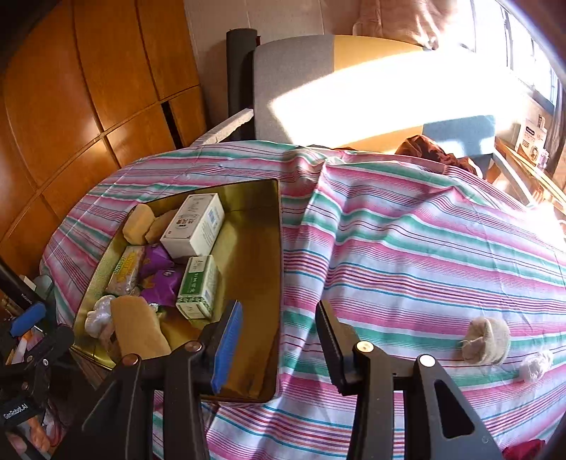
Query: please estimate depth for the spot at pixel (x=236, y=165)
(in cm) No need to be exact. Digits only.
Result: 45
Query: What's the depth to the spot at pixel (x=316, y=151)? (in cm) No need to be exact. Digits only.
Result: 45
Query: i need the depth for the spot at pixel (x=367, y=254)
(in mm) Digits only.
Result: 255
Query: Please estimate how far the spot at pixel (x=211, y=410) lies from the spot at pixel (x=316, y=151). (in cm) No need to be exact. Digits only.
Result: 49
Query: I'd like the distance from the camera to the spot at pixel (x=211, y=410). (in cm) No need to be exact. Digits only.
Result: 16
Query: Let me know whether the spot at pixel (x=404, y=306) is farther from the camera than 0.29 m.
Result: Nope
